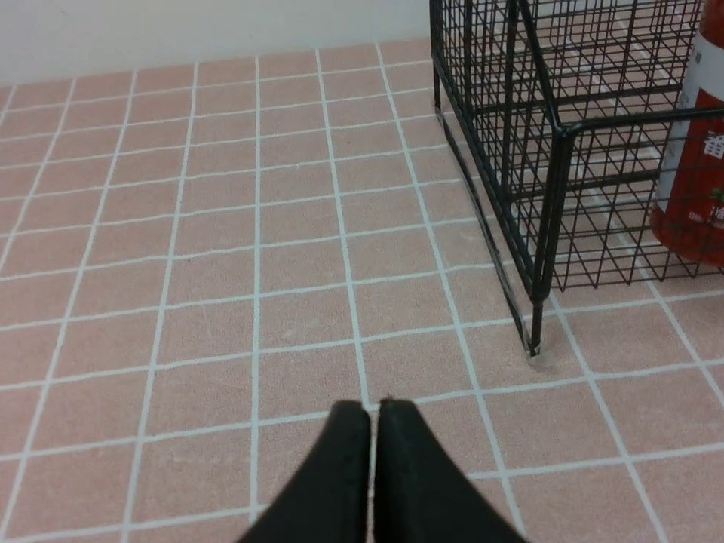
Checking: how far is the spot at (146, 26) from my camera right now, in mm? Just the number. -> 540
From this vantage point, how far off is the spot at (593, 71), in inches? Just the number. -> 19.1
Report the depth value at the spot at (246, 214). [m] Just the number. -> 0.402
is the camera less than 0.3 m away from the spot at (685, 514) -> yes
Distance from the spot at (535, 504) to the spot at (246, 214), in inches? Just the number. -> 9.2
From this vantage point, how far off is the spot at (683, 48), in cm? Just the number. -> 50.9
